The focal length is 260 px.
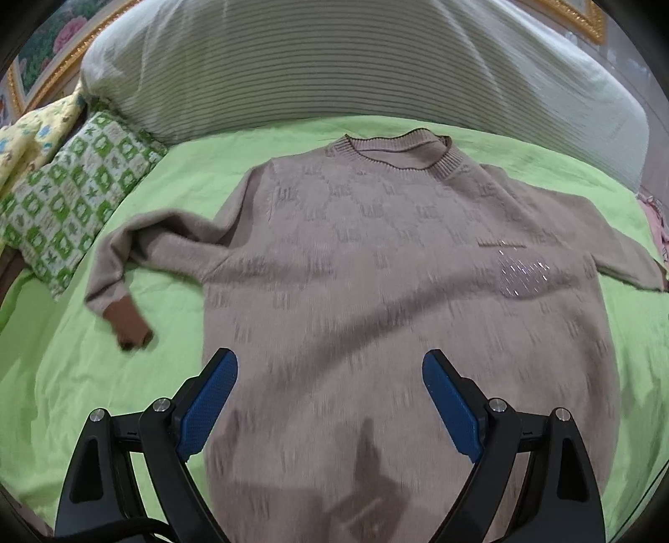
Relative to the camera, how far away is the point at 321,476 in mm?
148

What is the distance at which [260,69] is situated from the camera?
1.066 ft

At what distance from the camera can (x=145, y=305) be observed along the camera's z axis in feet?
0.80

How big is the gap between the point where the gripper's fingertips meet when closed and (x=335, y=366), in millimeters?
81

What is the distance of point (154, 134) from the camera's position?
0.38 metres

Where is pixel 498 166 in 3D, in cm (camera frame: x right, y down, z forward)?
(27.3, -17.4, 32.9)

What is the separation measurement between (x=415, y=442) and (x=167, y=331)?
25.9 cm

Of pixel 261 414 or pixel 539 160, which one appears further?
pixel 539 160

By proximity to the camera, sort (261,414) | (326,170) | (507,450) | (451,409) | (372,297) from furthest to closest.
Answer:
(326,170), (372,297), (261,414), (451,409), (507,450)

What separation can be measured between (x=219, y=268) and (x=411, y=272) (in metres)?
0.19

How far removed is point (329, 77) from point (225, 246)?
32.6cm

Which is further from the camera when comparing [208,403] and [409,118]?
[409,118]

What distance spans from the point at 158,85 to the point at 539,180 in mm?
753

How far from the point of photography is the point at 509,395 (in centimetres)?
16.9

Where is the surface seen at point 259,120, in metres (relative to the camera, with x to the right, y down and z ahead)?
(-0.134, -0.283, 0.404)

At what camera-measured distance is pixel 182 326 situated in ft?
0.76

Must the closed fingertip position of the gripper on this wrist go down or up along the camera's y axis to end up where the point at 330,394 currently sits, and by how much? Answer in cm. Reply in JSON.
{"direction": "down", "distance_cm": 6.1}

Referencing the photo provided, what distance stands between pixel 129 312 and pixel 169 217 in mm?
118

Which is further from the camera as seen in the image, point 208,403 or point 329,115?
point 329,115

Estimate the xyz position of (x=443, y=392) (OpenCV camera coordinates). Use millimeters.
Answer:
(43, 46, 85)

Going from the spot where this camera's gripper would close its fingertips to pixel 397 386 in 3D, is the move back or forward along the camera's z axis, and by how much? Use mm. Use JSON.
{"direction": "forward", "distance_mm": 58}

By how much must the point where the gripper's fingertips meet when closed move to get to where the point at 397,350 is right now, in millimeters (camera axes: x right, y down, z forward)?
(55, 31, 74)

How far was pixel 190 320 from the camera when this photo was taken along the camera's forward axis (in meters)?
0.24

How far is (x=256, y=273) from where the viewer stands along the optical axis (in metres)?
0.24

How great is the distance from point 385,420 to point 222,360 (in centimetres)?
14.1

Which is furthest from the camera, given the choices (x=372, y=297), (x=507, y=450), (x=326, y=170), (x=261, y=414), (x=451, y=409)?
(x=326, y=170)

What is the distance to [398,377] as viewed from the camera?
0.631ft
